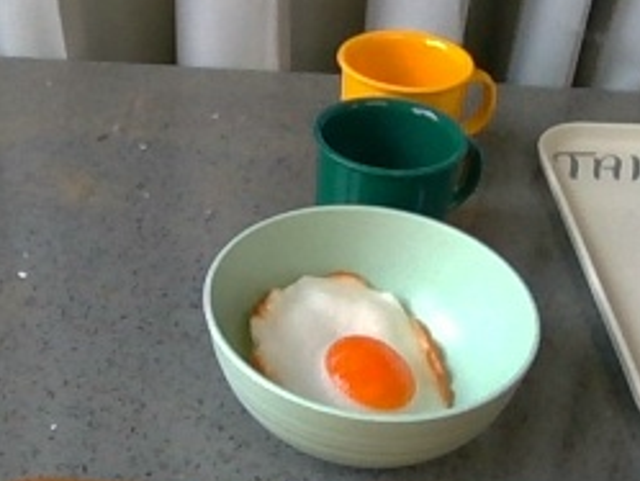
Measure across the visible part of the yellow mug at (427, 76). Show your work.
True span: about 9.7 cm
Edges: (337, 53), (496, 95)
Span in pixels = sqrt((496 - 337)^2 + (95 - 53)^2) = 164 px
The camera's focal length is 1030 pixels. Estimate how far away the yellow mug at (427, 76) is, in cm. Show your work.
Distance from the camera = focal length * true span / span in pixels = 1030 * 9.7 / 164 = 60.9 cm
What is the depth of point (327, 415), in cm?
35.9
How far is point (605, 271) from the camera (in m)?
0.52
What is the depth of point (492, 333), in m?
0.42
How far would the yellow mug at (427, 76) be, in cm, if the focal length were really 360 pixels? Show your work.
Distance from the camera = focal length * true span / span in pixels = 360 * 9.7 / 164 = 21.3 cm
